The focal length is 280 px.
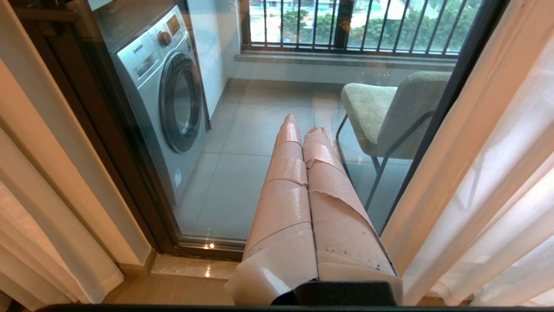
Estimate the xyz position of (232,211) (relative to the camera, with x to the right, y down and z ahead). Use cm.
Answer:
(-19.0, 21.0, 119.3)

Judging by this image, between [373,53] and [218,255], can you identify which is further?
[218,255]

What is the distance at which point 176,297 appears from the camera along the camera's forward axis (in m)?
1.269

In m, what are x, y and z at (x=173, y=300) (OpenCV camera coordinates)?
(-0.466, 0.620, 1.256)

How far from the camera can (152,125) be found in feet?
2.960

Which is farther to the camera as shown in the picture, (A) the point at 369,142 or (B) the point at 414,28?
(A) the point at 369,142

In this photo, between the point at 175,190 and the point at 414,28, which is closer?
the point at 414,28

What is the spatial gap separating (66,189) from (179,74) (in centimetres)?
54.6

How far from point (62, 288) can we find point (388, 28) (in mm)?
1463

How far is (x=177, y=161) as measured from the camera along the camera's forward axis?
101.2 centimetres

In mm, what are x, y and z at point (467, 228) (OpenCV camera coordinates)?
(520, 180, 761)

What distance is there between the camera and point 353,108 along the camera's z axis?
771 mm

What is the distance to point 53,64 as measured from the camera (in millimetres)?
691

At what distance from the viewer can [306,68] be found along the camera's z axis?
2.324 ft

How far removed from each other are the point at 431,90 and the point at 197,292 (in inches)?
48.31

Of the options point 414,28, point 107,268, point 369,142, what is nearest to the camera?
point 414,28

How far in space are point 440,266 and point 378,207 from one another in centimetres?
27.3

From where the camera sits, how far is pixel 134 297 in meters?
1.277

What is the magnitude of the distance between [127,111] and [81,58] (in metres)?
0.191

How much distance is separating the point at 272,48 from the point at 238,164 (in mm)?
438

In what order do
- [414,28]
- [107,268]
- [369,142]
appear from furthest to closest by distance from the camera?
[107,268], [369,142], [414,28]

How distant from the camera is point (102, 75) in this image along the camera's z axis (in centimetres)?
74.1

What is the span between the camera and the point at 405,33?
613 millimetres
